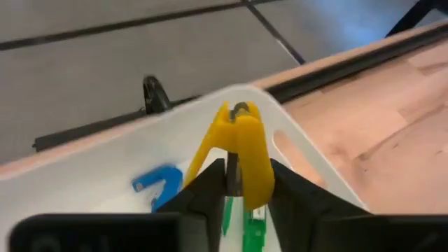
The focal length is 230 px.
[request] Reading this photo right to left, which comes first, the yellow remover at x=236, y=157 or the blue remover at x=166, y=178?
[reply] The yellow remover
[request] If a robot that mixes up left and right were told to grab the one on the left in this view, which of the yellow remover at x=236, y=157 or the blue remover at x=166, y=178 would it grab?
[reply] The yellow remover
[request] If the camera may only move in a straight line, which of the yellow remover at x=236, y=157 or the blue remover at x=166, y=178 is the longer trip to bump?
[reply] The blue remover
